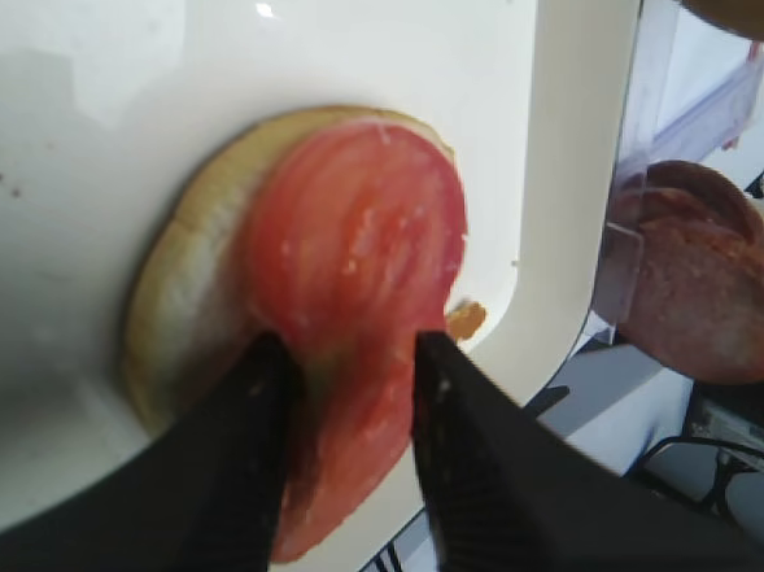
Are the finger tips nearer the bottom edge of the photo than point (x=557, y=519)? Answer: nope
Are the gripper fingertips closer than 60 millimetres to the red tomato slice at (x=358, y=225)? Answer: yep
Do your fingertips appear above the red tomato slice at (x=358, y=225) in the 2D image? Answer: nope
